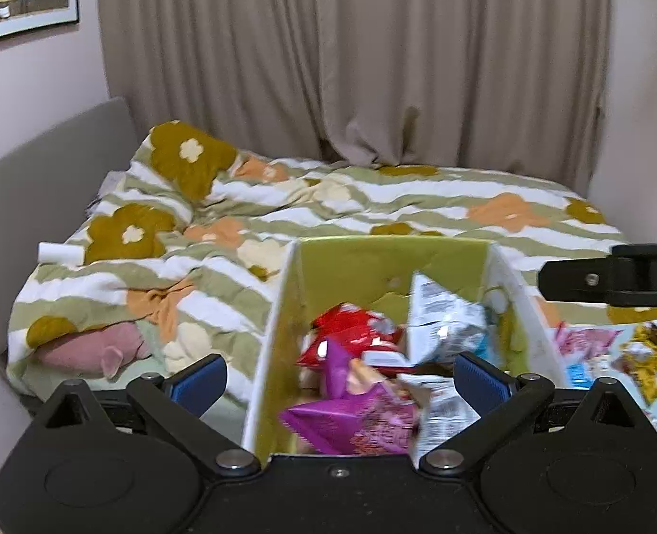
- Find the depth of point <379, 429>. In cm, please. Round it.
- 26 centimeters
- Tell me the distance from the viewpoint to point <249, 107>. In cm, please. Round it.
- 136 centimeters
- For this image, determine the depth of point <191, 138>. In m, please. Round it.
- 1.06 meters
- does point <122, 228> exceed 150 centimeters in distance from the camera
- No
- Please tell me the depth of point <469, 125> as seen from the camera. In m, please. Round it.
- 1.36 meters
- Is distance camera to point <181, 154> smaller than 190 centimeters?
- Yes
